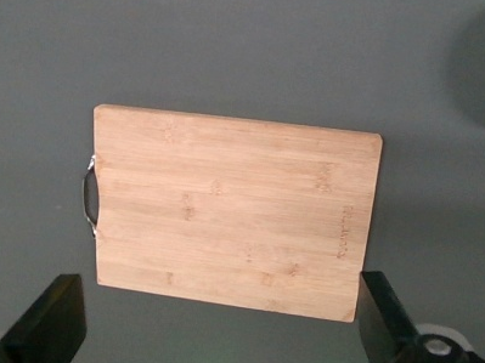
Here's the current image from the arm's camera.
- How far forward until the jaws are level with the wooden cutting board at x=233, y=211 in cm?
- 38.8cm.
